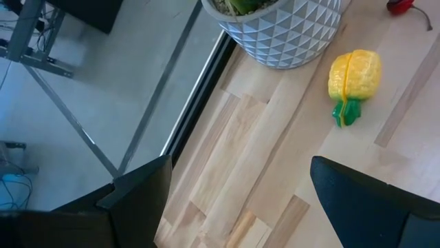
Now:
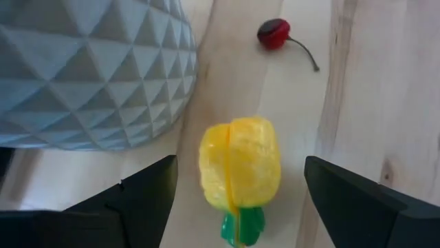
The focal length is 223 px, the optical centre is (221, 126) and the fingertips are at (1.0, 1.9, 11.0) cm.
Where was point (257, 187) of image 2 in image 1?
[361, 85]
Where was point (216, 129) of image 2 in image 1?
[344, 55]
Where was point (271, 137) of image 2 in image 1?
[376, 60]
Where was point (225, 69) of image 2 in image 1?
[357, 27]
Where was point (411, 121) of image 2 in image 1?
out of view
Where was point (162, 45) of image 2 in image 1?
[320, 3]
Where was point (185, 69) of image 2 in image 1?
[333, 22]
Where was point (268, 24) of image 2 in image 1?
out of view
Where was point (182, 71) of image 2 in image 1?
[331, 23]
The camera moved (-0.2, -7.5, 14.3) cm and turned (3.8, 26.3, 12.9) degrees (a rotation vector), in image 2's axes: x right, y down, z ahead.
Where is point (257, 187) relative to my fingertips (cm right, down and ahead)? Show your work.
In image 1: (361, 85)
Lens distortion: small
With the camera's turn undone = (361, 85) rotated by (-3.8, -26.3, -12.9) degrees = (235, 90)
Disparity in y = 90 - 187 = -97 px
Pixels from centre = 90 - 126 = -36 px
Depth = (focal length · move down - pixels from centre · move ahead) / disparity = (223 · (-7.5) - (-36) · 14.3) / (-97) = (-1672.5 - (-514.8)) / (-97) = -1157.7 / (-97) = 11.9 cm
Right of the camera = (x - centre x) · depth / focal length = (257 - 221) · 11.9 / 223 = 1.9 cm
Down from the camera = (y - centre y) · depth / focal length = (187 - 126) · 11.9 / 223 = 3.3 cm
From the fingertips = (right, down, depth) - fingertips = (1.9, 3.3, 11.9) - (1.0, 1.9, 11.0) = (0.9, 1.4, 0.9) cm
If I closed now, would that point be between the fingertips? maybe
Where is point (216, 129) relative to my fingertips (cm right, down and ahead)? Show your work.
In image 1: (344, 55)
Lens distortion: small
With the camera's turn undone = (344, 55) rotated by (-3.8, -26.3, -12.9) degrees = (216, 66)
Disparity in y = 66 - 129 = -63 px
Pixels from centre = 66 - 126 = -60 px
Depth = (focal length · move down - pixels from centre · move ahead) / disparity = (223 · (-7.5) - (-60) · 14.3) / (-63) = (-1672.5 - (-858)) / (-63) = -814.5 / (-63) = 12.9 cm
Right of the camera = (x - centre x) · depth / focal length = (216 - 221) · 12.9 / 223 = -0.3 cm
Down from the camera = (y - centre y) · depth / focal length = (129 - 126) · 12.9 / 223 = 0.2 cm
From the fingertips = (right, down, depth) - fingertips = (-0.3, 0.2, 12.9) - (1.0, 1.9, 11.0) = (-1.3, -1.7, 1.9) cm
If I closed now, would that point be between the fingertips? no
